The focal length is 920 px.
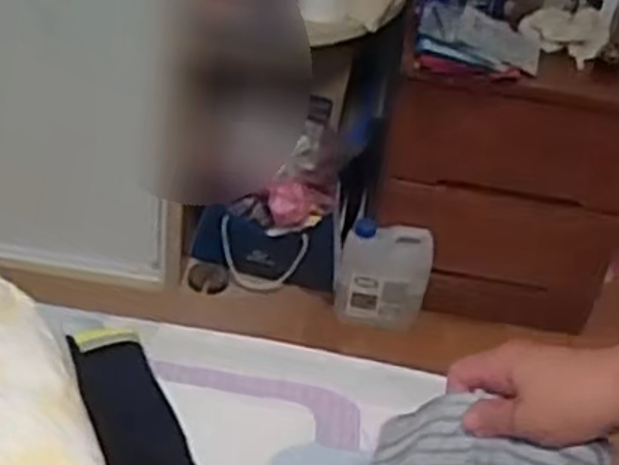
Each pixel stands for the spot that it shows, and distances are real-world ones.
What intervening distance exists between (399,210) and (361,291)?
0.516 feet

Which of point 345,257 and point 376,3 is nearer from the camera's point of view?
point 376,3

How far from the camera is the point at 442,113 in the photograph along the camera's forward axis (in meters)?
1.473

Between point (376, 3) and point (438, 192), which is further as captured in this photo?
point (438, 192)

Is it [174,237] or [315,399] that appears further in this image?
[174,237]

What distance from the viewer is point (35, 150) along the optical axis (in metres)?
1.623

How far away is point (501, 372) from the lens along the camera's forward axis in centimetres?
54.9

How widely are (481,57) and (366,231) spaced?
350 millimetres

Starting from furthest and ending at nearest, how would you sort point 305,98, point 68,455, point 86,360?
point 305,98
point 86,360
point 68,455

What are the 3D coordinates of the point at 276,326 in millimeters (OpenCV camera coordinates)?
(-58, 168, 1634)

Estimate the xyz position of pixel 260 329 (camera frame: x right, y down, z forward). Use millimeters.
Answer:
(-87, 173, 1633)

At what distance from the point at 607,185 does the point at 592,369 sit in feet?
3.830

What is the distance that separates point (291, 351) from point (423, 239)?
0.777 metres

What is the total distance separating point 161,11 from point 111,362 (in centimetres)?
91.3

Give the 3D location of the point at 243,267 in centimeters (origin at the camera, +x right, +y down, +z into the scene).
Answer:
(-11.2, 6.2, 157.4)

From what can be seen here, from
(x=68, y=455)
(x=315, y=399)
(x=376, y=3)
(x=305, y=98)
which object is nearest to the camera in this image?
(x=68, y=455)

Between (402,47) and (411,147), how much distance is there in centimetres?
16.1

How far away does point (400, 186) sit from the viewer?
5.123 feet

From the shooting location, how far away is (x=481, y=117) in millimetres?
1474

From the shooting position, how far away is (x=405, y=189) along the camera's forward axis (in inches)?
61.53

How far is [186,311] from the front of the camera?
5.157 ft

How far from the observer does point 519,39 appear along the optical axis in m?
1.544

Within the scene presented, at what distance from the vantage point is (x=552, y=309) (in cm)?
178.8
